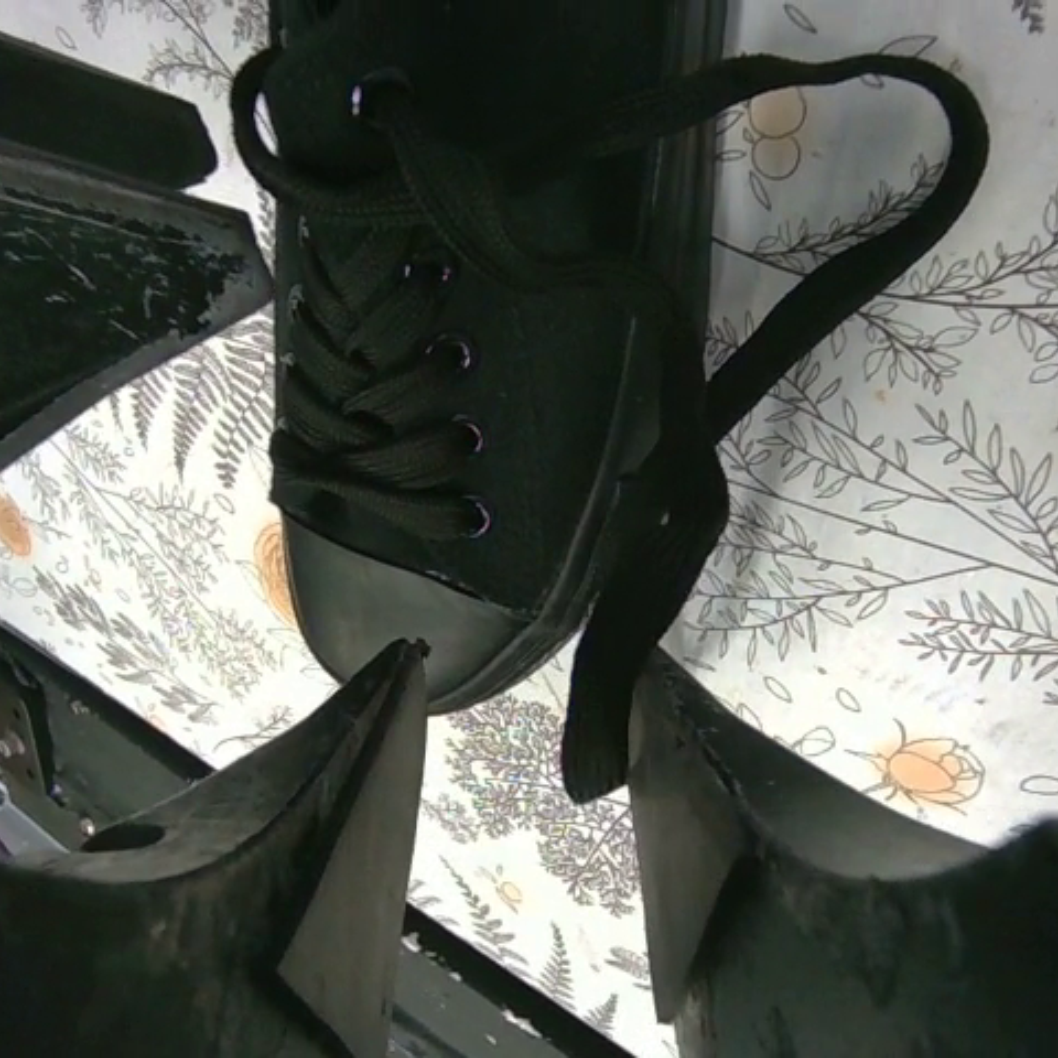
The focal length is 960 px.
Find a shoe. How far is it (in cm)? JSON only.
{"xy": [508, 417], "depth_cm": 17.3}
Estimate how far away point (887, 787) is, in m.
0.207
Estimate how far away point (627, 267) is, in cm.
15.2
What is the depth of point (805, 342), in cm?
17.3
